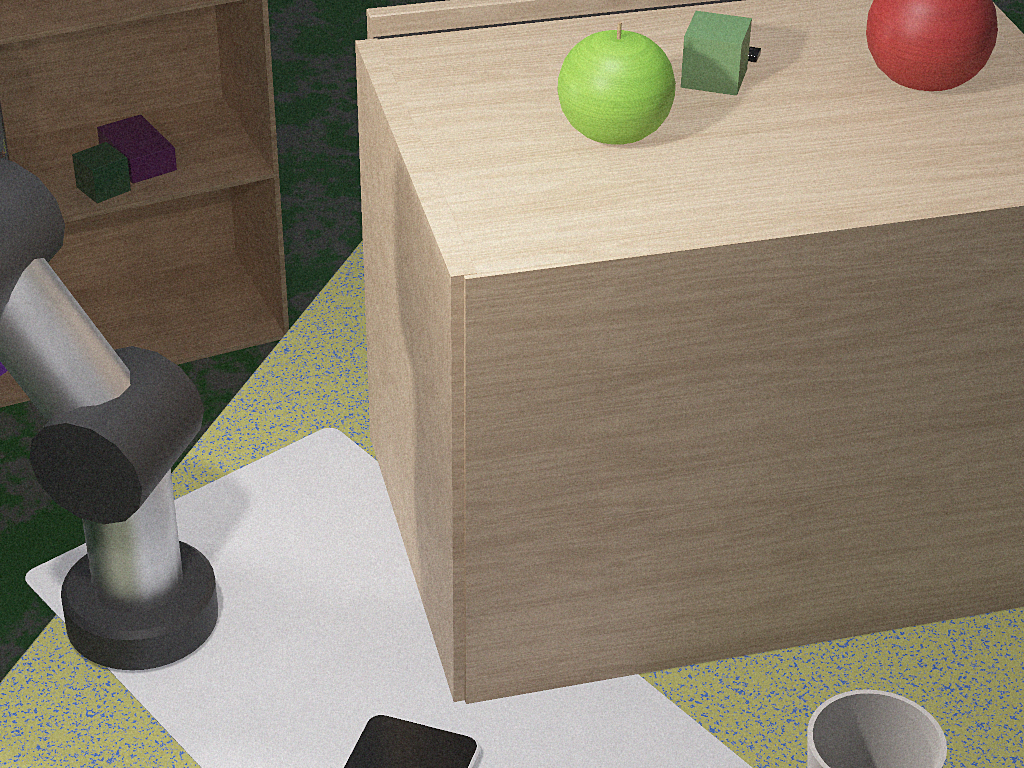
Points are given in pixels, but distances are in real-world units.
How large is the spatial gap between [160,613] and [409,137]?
1.146ft

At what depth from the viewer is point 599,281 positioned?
3.698ft

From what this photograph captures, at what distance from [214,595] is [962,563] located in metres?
0.49

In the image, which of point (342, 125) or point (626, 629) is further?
point (342, 125)

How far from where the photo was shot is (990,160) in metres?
1.21

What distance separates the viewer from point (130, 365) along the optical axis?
4.123 feet

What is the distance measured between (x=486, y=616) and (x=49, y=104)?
192.2 cm

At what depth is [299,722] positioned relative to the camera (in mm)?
1287

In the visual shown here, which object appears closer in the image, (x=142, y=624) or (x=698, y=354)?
(x=698, y=354)

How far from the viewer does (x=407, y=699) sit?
4.277 ft

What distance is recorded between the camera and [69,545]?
107.02 inches

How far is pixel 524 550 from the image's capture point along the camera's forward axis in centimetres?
123.4

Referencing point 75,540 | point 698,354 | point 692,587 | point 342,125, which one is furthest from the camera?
point 342,125

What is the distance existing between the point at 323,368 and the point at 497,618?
383 millimetres

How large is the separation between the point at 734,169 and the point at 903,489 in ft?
0.79

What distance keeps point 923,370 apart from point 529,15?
387 millimetres

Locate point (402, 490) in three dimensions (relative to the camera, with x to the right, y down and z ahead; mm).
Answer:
(-74, 72, 1392)

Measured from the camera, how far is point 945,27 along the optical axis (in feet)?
4.02

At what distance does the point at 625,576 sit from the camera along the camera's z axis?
1268mm

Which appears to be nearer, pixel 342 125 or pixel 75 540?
pixel 75 540

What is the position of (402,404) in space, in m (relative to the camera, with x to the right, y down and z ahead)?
(-0.072, 0.013, 1.338)

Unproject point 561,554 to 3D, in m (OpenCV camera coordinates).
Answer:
(0.030, 0.104, 1.244)

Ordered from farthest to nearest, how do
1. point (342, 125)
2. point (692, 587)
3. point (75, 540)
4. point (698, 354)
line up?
point (342, 125) > point (75, 540) > point (692, 587) > point (698, 354)
